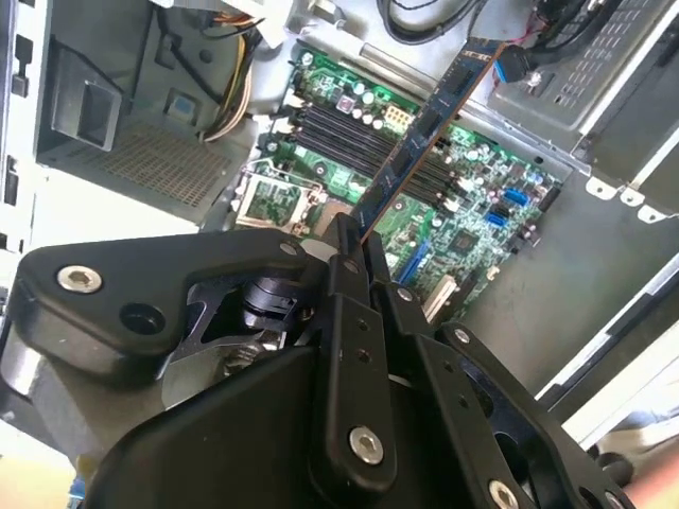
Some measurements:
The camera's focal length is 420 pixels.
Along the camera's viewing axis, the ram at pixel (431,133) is 14 cm out.
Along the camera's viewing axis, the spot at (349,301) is 10 cm out.
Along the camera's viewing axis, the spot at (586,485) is 8 cm out.
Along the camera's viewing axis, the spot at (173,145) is 29 cm out.
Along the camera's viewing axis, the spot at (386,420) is 7 cm out.
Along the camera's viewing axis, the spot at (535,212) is 37 cm out.
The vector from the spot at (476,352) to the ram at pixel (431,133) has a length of 7 cm.
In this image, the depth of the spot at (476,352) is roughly 11 cm.
